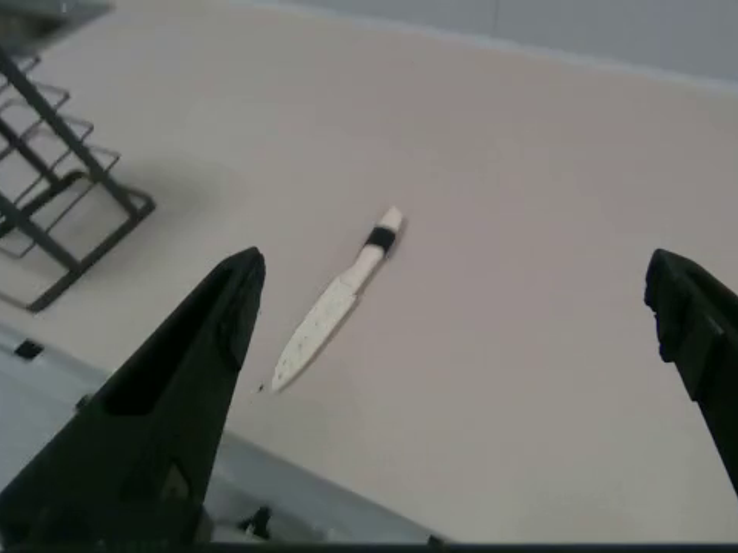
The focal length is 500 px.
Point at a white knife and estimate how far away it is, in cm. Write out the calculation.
Pixel: (339, 298)
Edges: (271, 388), (402, 215)
Apparent span = sqrt((402 - 271)**2 + (388 - 215)**2) = 217 px
Actual span ~ 18.9 cm
Distance = focal length * actual span / apparent span = 500 * 18.9 / 217 = 43.5 cm
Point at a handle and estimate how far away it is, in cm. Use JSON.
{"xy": [383, 237], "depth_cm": 44.7}
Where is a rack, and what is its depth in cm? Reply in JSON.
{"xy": [3, 206], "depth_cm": 38.8}
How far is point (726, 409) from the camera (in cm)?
9.2
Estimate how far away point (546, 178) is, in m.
0.49
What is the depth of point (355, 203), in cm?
48.5
